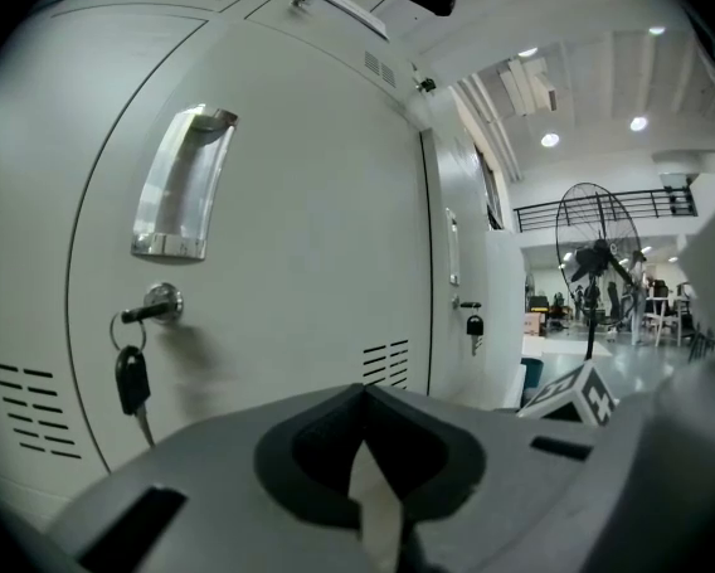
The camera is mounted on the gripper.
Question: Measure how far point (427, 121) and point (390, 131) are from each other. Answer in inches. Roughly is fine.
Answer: 6 inches.

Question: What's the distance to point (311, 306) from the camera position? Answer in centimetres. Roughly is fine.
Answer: 13 centimetres.

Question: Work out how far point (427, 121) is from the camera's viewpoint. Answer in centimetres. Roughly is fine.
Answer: 27 centimetres.

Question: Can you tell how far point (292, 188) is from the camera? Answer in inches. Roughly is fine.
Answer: 5 inches.

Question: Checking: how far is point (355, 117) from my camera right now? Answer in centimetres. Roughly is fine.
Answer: 17 centimetres.

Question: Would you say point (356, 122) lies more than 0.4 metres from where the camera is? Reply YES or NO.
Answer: NO.

